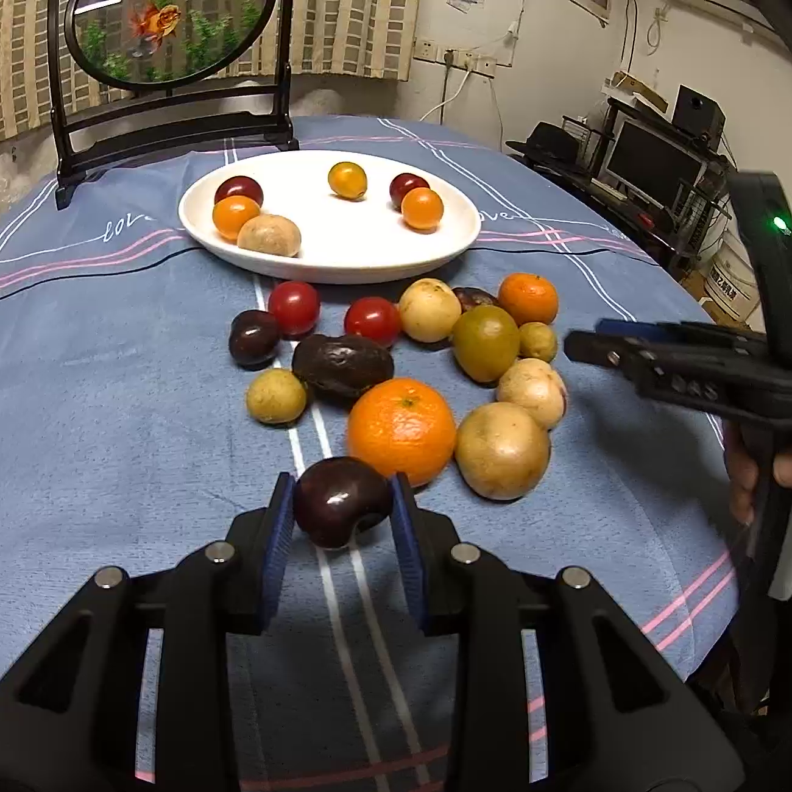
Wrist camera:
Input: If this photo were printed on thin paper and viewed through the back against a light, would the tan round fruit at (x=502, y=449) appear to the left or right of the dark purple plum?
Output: left
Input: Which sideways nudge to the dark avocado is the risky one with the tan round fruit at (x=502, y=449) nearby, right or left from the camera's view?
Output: right
